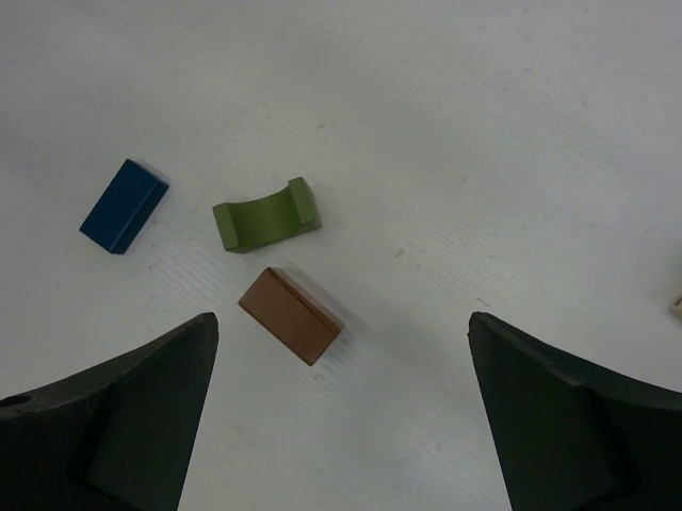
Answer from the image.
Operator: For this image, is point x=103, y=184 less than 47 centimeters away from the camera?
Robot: Yep.
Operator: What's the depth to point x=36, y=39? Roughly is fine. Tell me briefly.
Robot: The camera is separated from point x=36, y=39 by 30 centimeters.
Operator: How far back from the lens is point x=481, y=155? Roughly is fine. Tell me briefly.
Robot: Looking through the camera, point x=481, y=155 is about 27 centimeters away.
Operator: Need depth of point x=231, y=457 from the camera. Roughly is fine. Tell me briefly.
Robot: Seen from the camera, point x=231, y=457 lies at a depth of 28 centimeters.
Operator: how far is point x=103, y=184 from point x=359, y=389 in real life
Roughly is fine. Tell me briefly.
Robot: distance from point x=359, y=389 to point x=103, y=184 is roughly 23 centimeters
